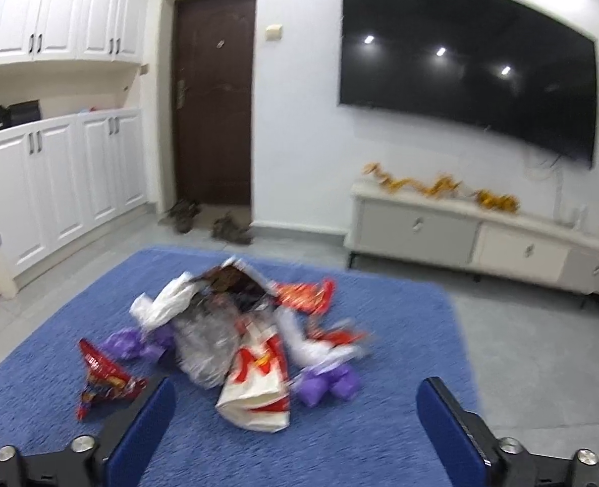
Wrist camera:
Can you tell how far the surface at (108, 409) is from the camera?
Approx. 0.24 meters.
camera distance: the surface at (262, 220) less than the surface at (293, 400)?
No.
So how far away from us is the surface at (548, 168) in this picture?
Approx. 1.36 meters.
